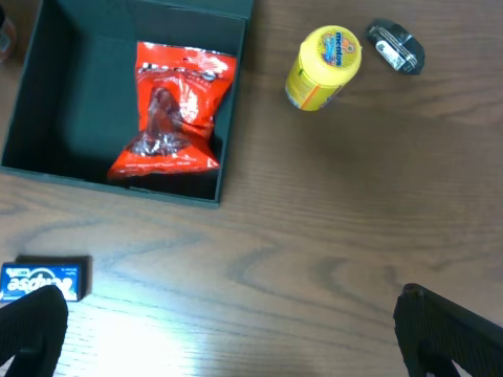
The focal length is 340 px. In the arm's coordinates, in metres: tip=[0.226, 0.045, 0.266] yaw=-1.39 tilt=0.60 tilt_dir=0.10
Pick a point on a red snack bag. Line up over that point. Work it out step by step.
Red snack bag: pixel (183, 73)
Where the gripper would land: (216, 262)
Error right in the image ~ -0.036 m
Error up in the image ~ 0.193 m
Image right, in the arm's axes = (cos(yaw), sin(yaw)) = (cos(-1.39), sin(-1.39)) = (0.180, -0.984)
Image up, in the arm's axes = (-sin(yaw), cos(yaw)) = (0.984, 0.180)
Move = error right * image right + error up * image up = -0.036 * (0.180, -0.984) + 0.193 * (0.984, 0.180) = (0.183, 0.070) m
Target = tip + move = (0.226, 0.045) + (0.183, 0.070) = (0.409, 0.115) m
Length of the move = sqrt(0.183**2 + 0.070**2) = 0.196 m
Lined up to begin with (within 0.02 m)? 0.196 >= 0.02, so no
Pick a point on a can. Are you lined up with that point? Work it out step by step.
Can: pixel (326, 67)
Where the gripper would land: (216, 262)
Error right in the image ~ 0.096 m
Error up in the image ~ 0.178 m
Image right, in the arm's axes = (cos(yaw), sin(yaw)) = (cos(-1.39), sin(-1.39)) = (0.180, -0.984)
Image up, in the arm's axes = (-sin(yaw), cos(yaw)) = (0.984, 0.180)
Move = error right * image right + error up * image up = 0.096 * (0.180, -0.984) + 0.178 * (0.984, 0.180) = (0.192, -0.062) m
Target = tip + move = (0.226, 0.045) + (0.192, -0.062) = (0.418, -0.017) m
Length of the move = sqrt(0.192**2 + (-0.062)**2) = 0.202 m
Lined up (within 0.02 m)? 0.202 >= 0.02, so no
